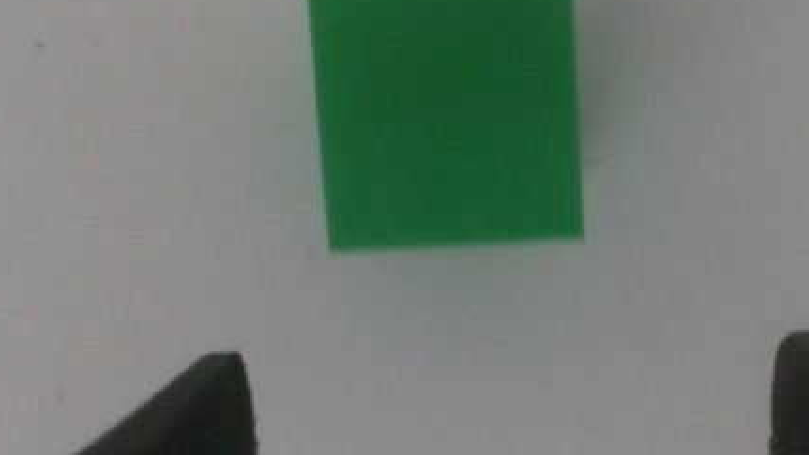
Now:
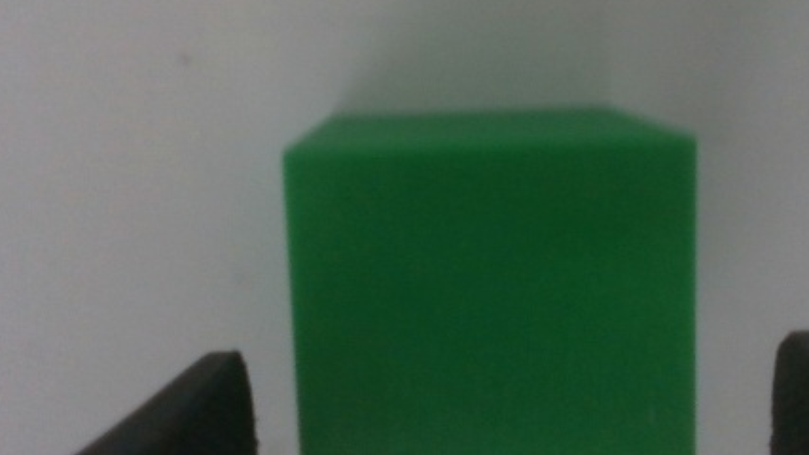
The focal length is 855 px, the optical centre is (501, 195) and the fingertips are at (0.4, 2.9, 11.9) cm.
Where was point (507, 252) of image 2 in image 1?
[450, 56]
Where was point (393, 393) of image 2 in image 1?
[377, 145]
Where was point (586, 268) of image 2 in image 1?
[503, 70]
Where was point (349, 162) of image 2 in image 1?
out of view
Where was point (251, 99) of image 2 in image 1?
out of view
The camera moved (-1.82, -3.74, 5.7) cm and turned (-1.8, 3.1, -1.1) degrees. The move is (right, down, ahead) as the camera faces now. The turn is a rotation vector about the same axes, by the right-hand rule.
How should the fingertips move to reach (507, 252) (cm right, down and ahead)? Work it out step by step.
Same point in image 1: (450, 56)
Lens distortion: small
Without the rotation = (450, 56) rotated by (1.8, -3.1, 1.1) degrees = (406, 26)
Parallax in y = 26 − 252 = -226 px
Pixels from centre = 26 − 195 = -169 px
Depth = (focal length × move down − pixels from centre × move ahead) / parallax = (855 × (-3.74) − (-169) × 5.7) / (-226) = (-3197.7 − (-963.3)) / (-226) = -2234.4 / (-226) = 9.9 cm
Right of the camera = (x − centre x) × depth / focal length = (507 − 501) × 9.9 / 855 = 0.1 cm
Down from the camera = (y − centre y) × depth / focal length = (252 − 195) × 9.9 / 855 = 0.7 cm
From the fingertips = (right, down, depth) − fingertips = (0.1, 0.7, 9.9) − (0.4, 2.9, 11.9) = (-0.3, -2.2, -2.0) cm
Between the fingers? no
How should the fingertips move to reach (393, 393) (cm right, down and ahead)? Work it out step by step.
Same point in image 1: (377, 145)
Lens distortion: small
Without the rotation = (377, 145) rotated by (1.8, -3.1, 1.1) degrees = (330, 115)
Parallax in y = 115 − 393 = -278 px
Pixels from centre = 115 − 195 = -80 px
Depth = (focal length × move down − pixels from centre × move ahead) / parallax = (855 × (-3.74) − (-80) × 5.7) / (-278) = (-3197.7 − (-456)) / (-278) = -2741.7 / (-278) = 9.9 cm
Right of the camera = (x − centre x) × depth / focal length = (393 − 501) × 9.9 / 855 = -1.3 cm
Down from the camera = (y − centre y) × depth / focal length = (393 − 195) × 9.9 / 855 = 2.3 cm
From the fingertips = (right, down, depth) − fingertips = (-1.3, 2.3, 9.9) − (0.4, 2.9, 11.9) = (-1.7, -0.6, -2.0) cm
Between the fingers? maybe
